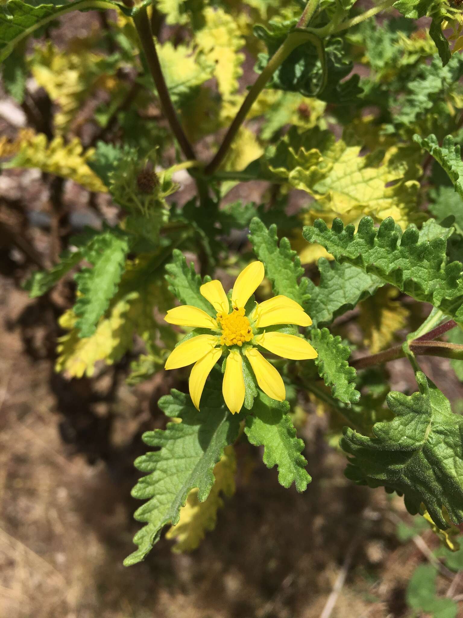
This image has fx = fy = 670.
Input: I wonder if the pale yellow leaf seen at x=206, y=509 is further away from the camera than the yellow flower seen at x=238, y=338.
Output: yes
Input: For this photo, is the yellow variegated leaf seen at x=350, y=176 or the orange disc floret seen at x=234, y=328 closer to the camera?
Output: orange disc floret
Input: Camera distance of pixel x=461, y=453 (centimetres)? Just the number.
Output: 17.7
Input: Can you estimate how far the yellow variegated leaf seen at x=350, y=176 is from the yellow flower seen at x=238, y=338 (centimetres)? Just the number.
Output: 8.2
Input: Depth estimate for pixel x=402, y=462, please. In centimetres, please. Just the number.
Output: 18.1
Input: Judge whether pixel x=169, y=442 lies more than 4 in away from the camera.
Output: yes
